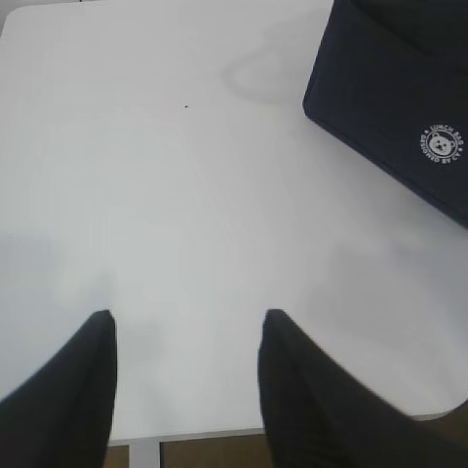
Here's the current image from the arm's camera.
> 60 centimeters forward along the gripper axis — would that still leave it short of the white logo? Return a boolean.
False
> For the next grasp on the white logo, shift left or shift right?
The white logo is positioned to the gripper's right.
